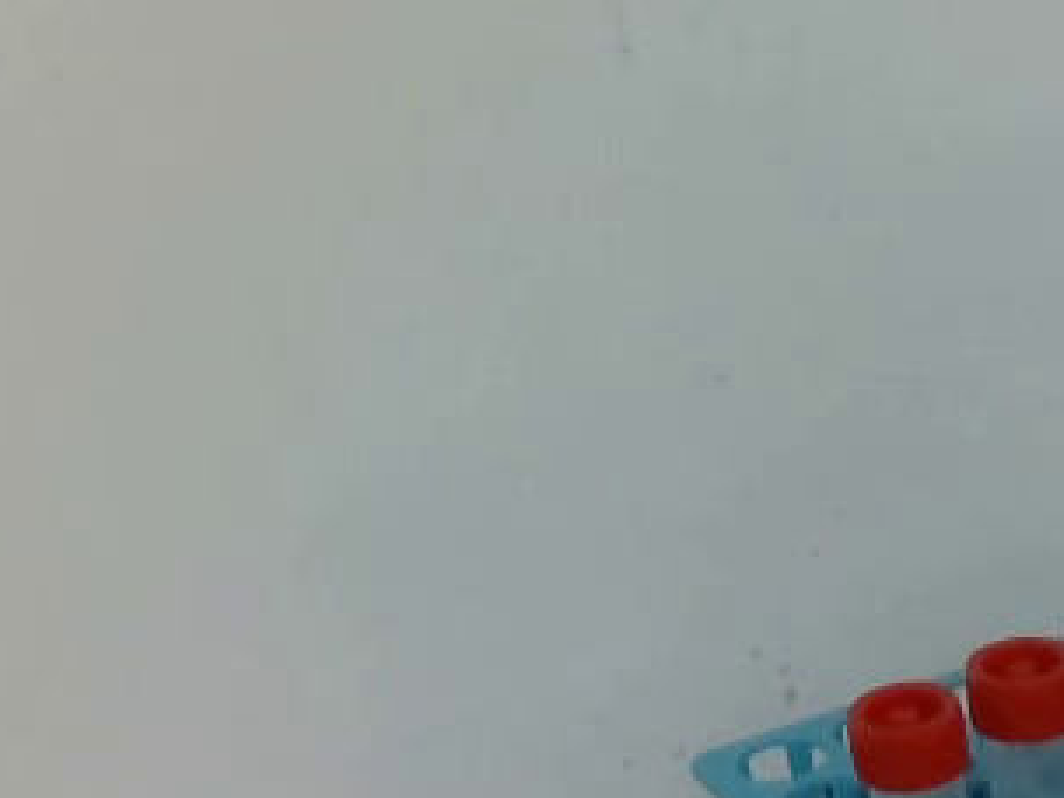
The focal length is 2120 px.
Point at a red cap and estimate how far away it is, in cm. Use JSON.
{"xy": [908, 729], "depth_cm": 50.2}
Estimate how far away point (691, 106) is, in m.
0.624
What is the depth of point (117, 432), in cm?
58.6
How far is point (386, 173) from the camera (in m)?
0.596
